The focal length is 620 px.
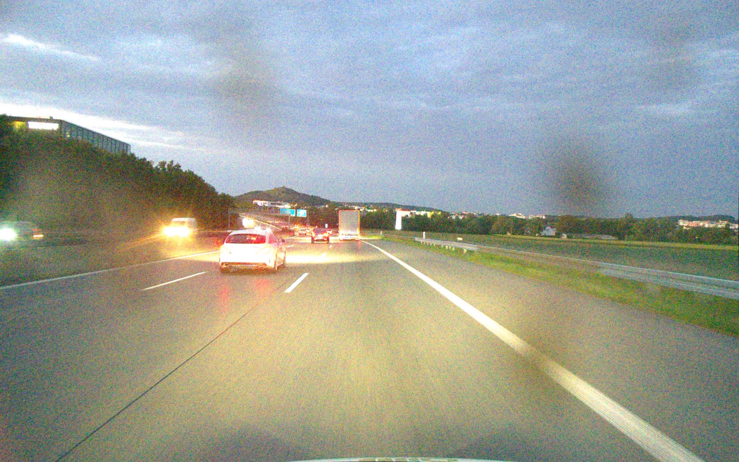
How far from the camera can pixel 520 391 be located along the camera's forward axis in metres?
5.96

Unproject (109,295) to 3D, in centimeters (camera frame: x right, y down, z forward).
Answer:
(-590, 144, 1376)

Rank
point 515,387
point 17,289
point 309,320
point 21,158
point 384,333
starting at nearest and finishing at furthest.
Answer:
1. point 515,387
2. point 384,333
3. point 309,320
4. point 17,289
5. point 21,158

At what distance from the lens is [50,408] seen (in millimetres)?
5229

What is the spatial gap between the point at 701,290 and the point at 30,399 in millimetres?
10916

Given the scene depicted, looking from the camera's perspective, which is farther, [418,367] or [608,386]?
[418,367]

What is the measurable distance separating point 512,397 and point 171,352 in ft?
13.8

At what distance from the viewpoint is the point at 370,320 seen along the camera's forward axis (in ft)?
34.1

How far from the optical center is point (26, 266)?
695 inches

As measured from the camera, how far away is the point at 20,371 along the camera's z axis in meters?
6.56

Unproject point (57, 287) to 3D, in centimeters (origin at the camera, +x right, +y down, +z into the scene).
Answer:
(-797, 144, 1557)

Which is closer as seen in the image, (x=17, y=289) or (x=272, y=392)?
(x=272, y=392)

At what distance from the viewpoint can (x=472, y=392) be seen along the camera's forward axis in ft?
19.5

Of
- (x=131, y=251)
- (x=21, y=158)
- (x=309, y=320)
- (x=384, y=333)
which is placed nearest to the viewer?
(x=384, y=333)

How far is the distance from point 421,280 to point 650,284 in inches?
260

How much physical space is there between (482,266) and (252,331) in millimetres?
17742

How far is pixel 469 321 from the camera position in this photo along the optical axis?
1038 cm

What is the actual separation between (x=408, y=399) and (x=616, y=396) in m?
1.97

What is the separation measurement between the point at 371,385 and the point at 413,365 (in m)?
1.04

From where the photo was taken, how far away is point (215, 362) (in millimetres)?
7039

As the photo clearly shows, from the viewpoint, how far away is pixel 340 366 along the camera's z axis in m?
6.93

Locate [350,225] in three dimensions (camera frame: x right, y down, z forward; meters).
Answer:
(-3.21, -0.27, 77.97)

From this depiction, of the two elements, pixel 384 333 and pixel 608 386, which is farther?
pixel 384 333
